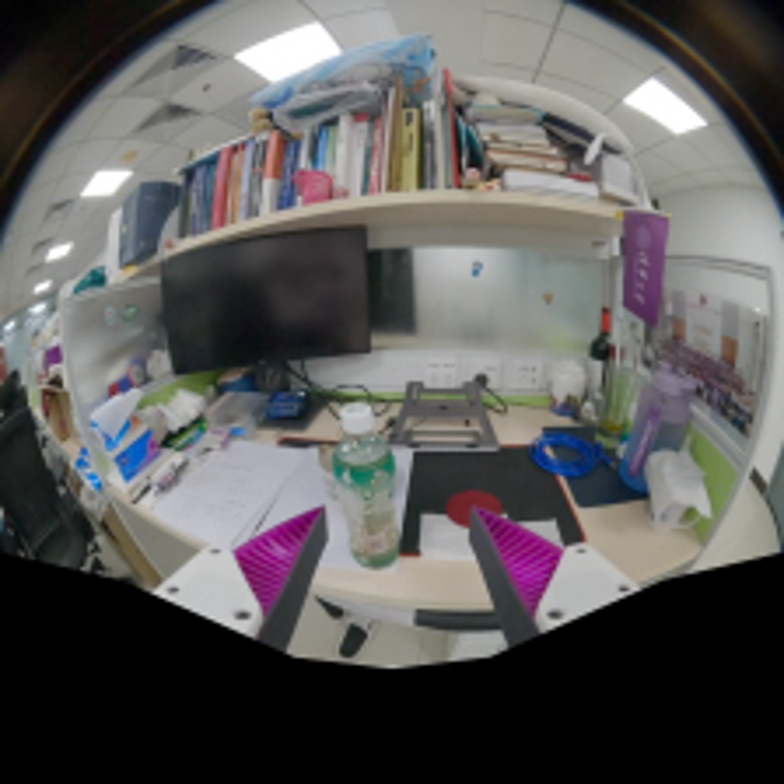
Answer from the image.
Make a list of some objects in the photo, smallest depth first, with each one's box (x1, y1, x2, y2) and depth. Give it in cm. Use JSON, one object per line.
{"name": "green plastic bottle", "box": [332, 402, 399, 567], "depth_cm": 26.8}
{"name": "white paper sheet", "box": [420, 514, 564, 560], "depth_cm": 38.8}
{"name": "black desk mat", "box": [542, 427, 648, 508], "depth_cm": 42.6}
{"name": "red round coaster", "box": [444, 490, 504, 528], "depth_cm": 44.2}
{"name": "white paper sheet", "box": [154, 441, 304, 550], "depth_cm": 46.2}
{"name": "book", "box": [399, 108, 420, 192], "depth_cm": 46.3}
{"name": "book", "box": [332, 112, 354, 200], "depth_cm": 47.5}
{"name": "book", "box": [368, 112, 385, 196], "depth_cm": 47.9}
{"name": "book", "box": [346, 112, 368, 196], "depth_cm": 48.1}
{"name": "white paper sheet", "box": [262, 448, 413, 570], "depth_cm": 48.1}
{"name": "book", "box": [262, 130, 284, 214], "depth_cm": 49.1}
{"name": "black desk mat", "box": [399, 448, 584, 556], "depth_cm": 49.9}
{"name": "blue coiled cable", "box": [528, 434, 612, 476], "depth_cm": 52.0}
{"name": "dark wine bottle", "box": [588, 308, 609, 396], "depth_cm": 63.6}
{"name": "black computer monitor", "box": [161, 228, 371, 374], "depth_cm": 67.4}

